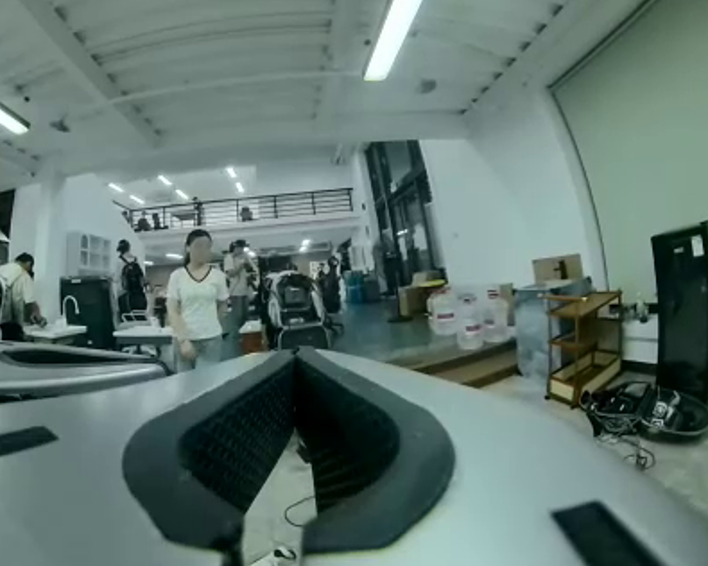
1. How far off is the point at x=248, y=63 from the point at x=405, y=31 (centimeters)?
123.1
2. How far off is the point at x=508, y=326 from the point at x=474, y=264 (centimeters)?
104.9
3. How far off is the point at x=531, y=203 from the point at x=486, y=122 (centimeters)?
108.4
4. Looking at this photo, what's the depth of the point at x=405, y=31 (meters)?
1.193
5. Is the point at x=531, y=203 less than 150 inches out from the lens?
yes
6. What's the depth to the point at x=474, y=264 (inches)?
146.9
